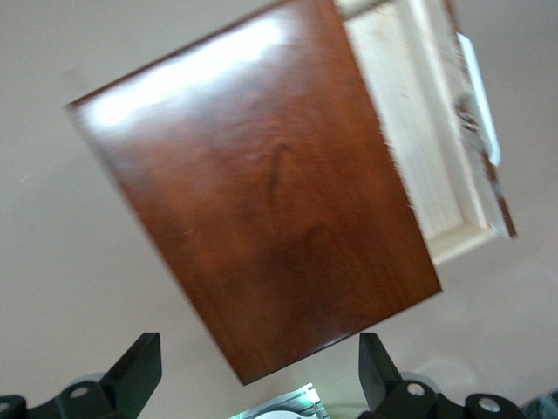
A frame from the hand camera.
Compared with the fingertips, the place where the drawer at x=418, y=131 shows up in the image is higher.
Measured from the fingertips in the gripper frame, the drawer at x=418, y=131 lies 7.1 in right, 5.6 in up and 10.7 in forward.
